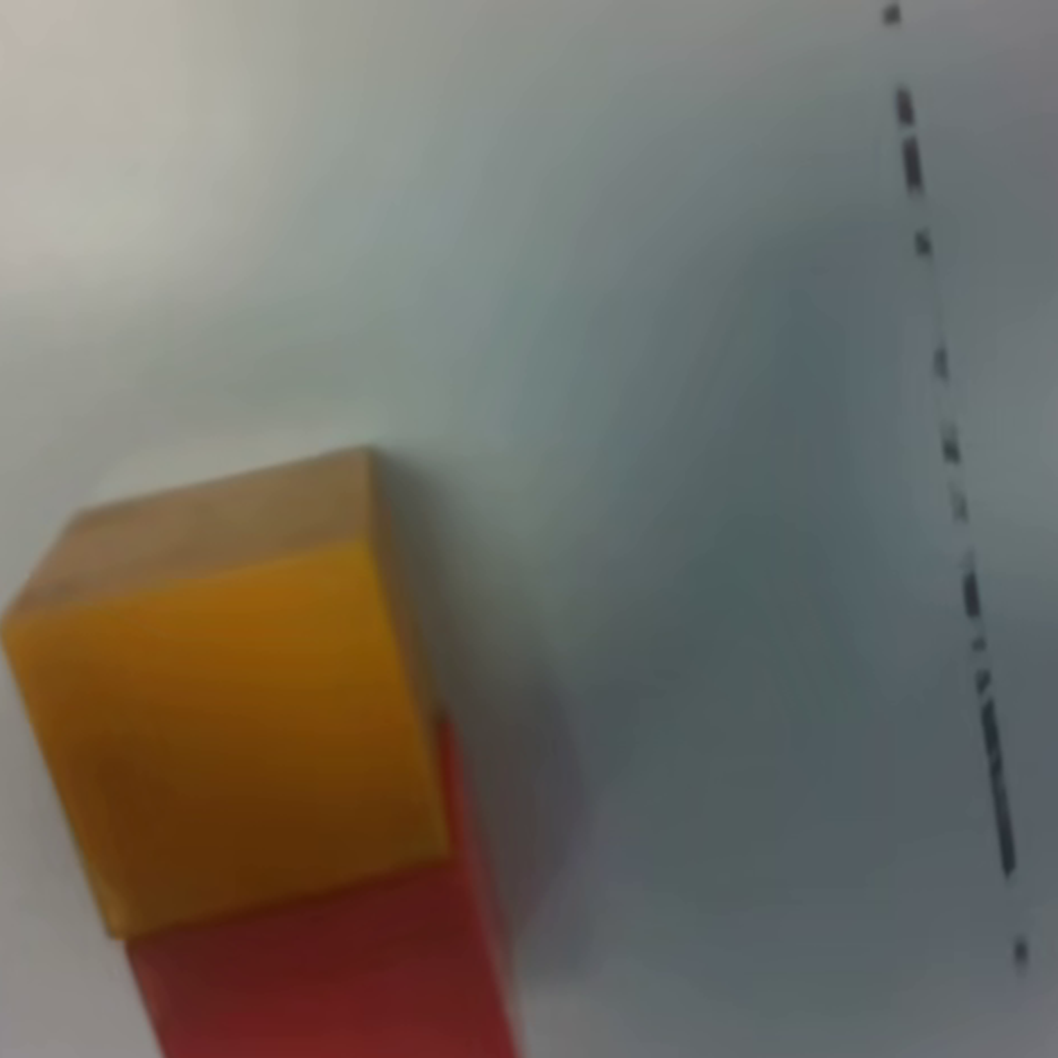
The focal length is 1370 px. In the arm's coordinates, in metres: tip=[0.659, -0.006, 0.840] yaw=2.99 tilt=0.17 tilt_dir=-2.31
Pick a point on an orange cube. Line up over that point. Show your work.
Orange cube: pixel (215, 656)
Where the gripper would land: (443, 710)
Offset right in the image ≈ -0.026 m
Offset up in the image ≈ 0.009 m
Image right, in the arm's axes = (cos(yaw), sin(yaw)) = (cos(2.99), sin(2.99)) = (-0.989, 0.151)
Image up, in the arm's axes = (-sin(yaw), cos(yaw)) = (-0.151, -0.989)
Move = offset right · image right + offset up · image up = -0.026 · (-0.989, 0.151) + 0.009 · (-0.151, -0.989) = (0.024, -0.013) m
Goal = tip + move = (0.659, -0.006) + (0.024, -0.013) = (0.683, -0.019) m
Length of the move = √(0.024² + (-0.013)²) = 0.027 m
Already lined up (within 0.02 m)? 0.027 ≥ 0.02, so no
